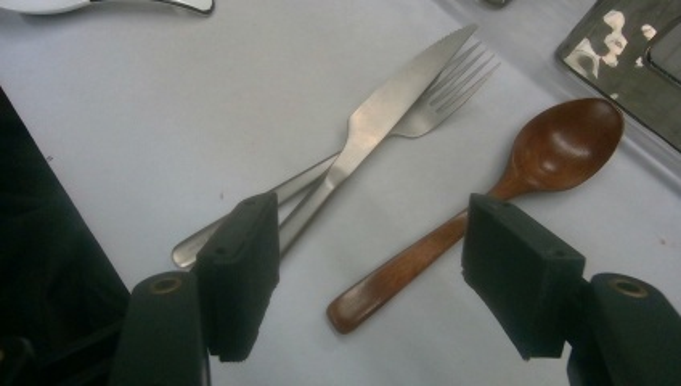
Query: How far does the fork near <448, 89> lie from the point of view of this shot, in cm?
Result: About 20.2cm
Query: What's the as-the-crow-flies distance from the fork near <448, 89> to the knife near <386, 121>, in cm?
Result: About 4.8cm
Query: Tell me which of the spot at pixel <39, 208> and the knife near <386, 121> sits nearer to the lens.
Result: The knife near <386, 121>
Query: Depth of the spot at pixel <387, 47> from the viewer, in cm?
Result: About 21.3cm
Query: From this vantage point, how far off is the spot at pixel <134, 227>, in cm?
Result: About 17.4cm
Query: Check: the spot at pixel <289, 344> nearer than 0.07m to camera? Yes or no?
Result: No
